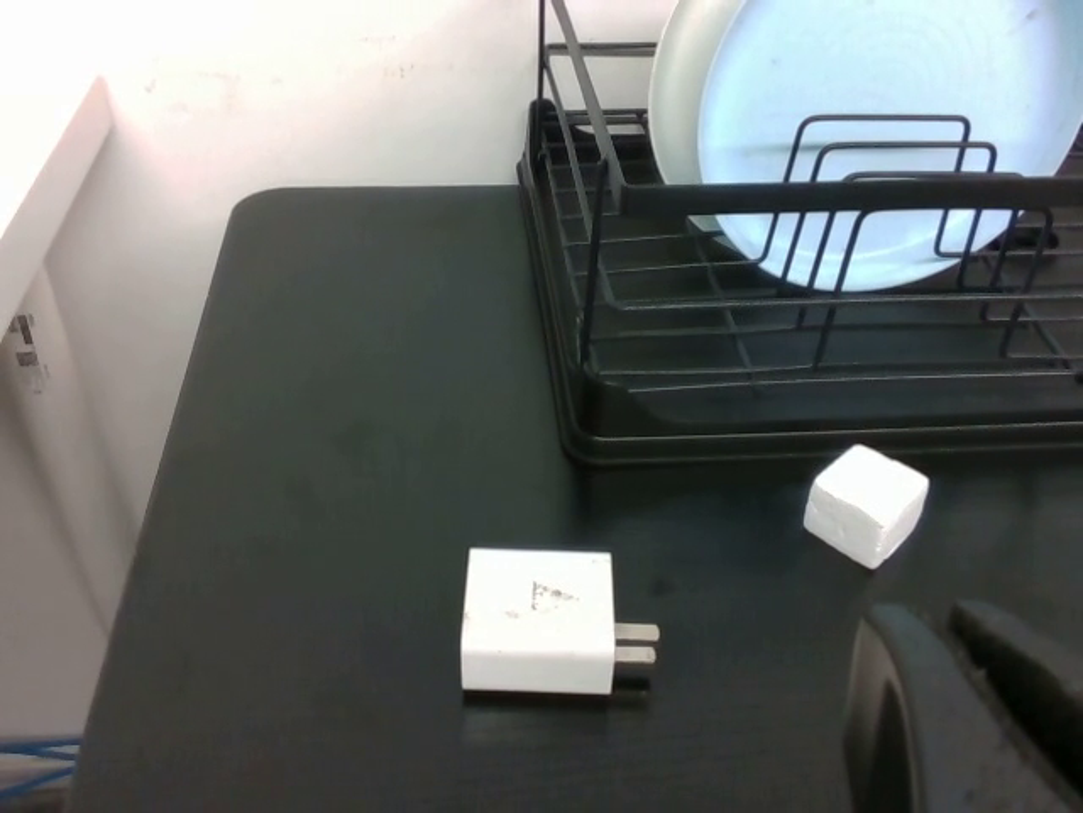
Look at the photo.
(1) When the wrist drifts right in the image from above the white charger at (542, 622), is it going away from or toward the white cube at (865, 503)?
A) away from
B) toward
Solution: B)
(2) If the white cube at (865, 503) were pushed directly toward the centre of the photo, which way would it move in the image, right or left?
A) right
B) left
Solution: B)
